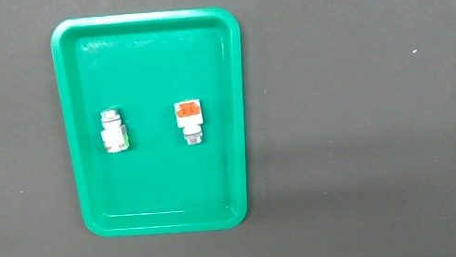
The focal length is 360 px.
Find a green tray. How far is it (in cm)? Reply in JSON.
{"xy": [136, 64], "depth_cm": 53.5}
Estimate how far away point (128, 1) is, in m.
0.510
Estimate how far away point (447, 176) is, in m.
0.591
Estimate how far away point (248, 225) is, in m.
0.617
